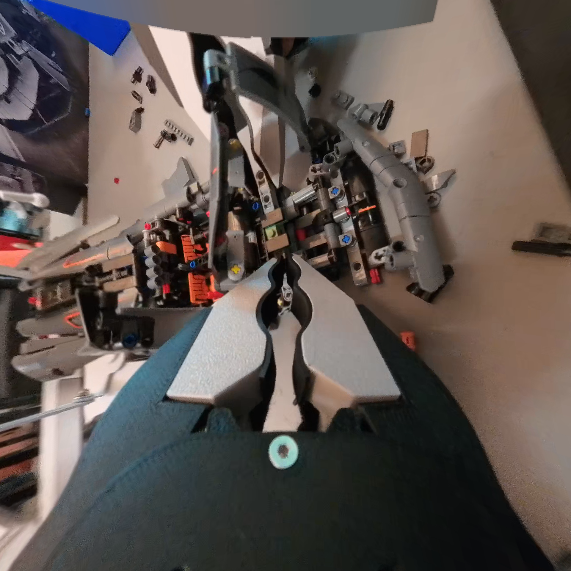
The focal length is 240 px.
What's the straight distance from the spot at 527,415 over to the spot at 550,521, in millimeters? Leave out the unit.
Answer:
42
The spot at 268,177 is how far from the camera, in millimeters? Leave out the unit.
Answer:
154
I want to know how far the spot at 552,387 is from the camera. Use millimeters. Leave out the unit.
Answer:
104
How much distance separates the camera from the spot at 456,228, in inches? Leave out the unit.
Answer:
5.0
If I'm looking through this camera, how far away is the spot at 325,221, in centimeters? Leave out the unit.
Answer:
14.9
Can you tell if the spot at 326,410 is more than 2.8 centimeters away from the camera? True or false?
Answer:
true
